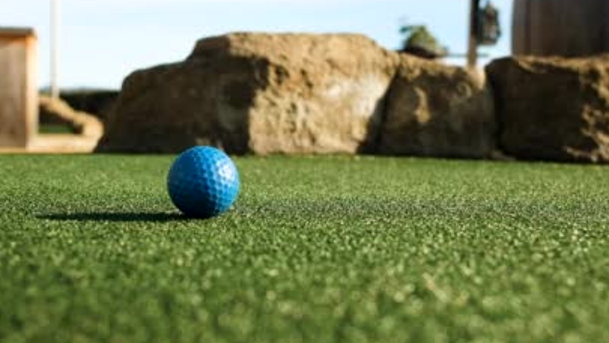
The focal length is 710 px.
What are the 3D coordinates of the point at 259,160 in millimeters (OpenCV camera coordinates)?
(-399, -100, 6277)

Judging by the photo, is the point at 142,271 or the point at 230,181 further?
the point at 230,181

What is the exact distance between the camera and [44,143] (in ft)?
29.0

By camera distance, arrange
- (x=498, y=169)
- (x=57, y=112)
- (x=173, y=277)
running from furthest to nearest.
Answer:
(x=57, y=112) → (x=498, y=169) → (x=173, y=277)

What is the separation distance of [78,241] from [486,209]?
1.89 meters

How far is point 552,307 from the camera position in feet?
5.28

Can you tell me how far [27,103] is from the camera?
25.8 feet

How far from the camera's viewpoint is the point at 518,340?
1.39 m

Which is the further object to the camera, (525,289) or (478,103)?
(478,103)

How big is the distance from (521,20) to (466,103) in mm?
2151

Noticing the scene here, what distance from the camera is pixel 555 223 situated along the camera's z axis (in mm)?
2885

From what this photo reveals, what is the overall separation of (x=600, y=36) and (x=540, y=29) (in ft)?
2.28

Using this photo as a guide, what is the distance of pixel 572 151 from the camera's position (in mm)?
6903

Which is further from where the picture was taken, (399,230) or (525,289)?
(399,230)

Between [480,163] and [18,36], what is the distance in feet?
16.7

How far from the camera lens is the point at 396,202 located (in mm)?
3548

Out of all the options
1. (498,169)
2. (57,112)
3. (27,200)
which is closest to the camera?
(27,200)

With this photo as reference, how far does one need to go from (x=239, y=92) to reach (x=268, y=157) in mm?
786

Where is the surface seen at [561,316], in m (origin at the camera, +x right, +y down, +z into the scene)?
(0.55, 0.31, 1.54)

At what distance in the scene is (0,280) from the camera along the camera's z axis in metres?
1.67

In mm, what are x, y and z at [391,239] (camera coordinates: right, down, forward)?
(288, 225, 2373)

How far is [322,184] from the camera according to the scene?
14.5ft

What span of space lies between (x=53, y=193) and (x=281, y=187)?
1283 millimetres
